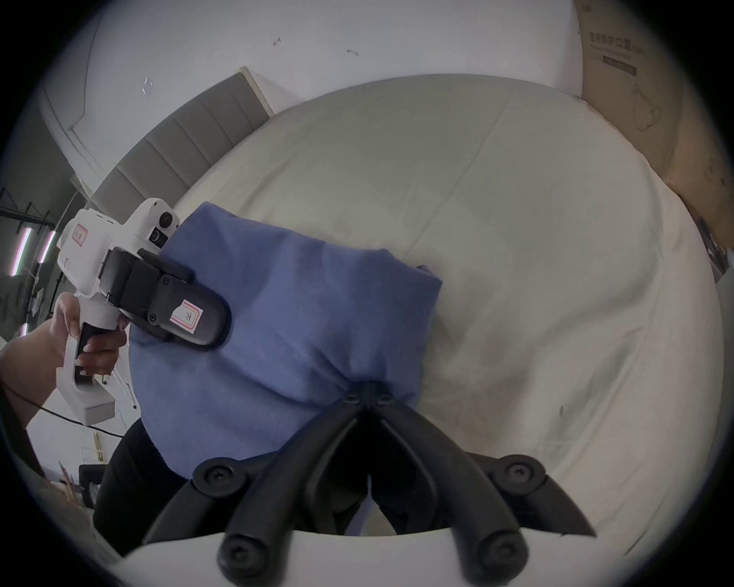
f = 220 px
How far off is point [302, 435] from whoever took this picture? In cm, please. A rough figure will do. 6 cm
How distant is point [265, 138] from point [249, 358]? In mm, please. 670 mm
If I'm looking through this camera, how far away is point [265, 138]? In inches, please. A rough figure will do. 20 in
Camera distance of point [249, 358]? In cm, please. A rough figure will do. 13 cm
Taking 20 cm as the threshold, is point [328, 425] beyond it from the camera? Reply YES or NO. NO
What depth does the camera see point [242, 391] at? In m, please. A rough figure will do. 0.12 m
